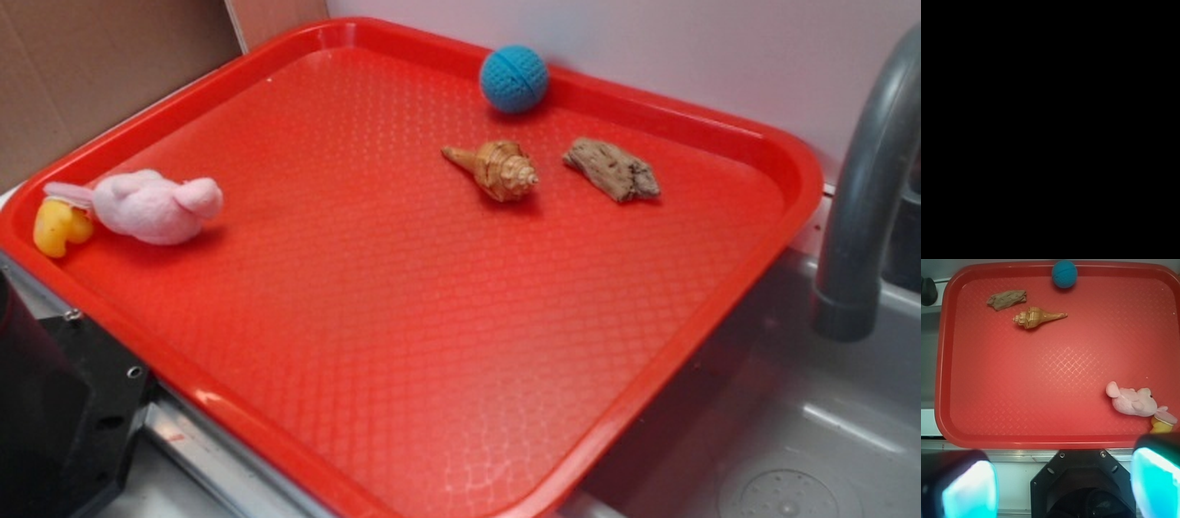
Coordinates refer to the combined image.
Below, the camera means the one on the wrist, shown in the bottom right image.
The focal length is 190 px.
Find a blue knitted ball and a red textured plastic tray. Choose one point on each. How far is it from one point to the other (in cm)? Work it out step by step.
Blue knitted ball: at (1064, 274), depth ≈ 30.7 cm
Red textured plastic tray: at (1064, 421), depth ≈ 31.0 cm
Gap across the image ≈ 24.5 cm
Depth gap = 31.0 - 30.7 = 0.3 cm
Straight-line distance = sqrt(gap across the image^2 + depth gap^2) = sqrt(24.5^2 + 0.3^2) = 24.5 cm
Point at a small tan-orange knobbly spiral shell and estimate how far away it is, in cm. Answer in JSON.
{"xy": [1037, 316], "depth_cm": 31.0}
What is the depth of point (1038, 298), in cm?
32.8
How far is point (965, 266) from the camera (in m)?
0.323
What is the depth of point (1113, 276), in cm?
33.2
